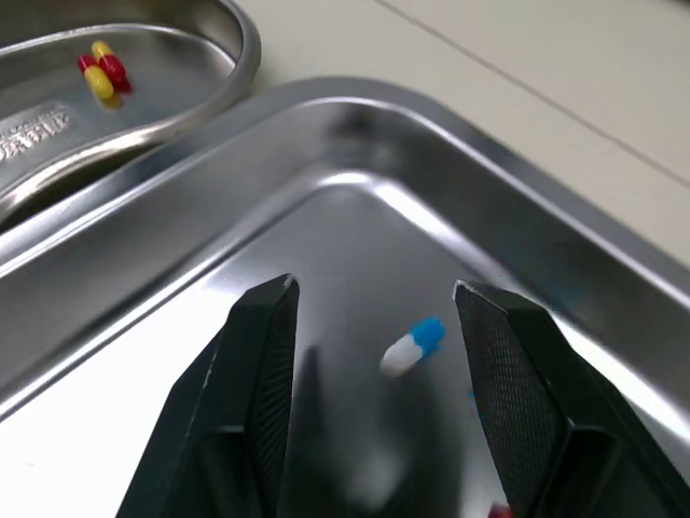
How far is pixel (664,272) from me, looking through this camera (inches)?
Looks like 4.3 in.
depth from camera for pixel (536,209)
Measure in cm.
12.2 cm from the camera.
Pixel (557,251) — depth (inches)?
About 4.8 in from the camera.
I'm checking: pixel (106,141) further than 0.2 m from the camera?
no
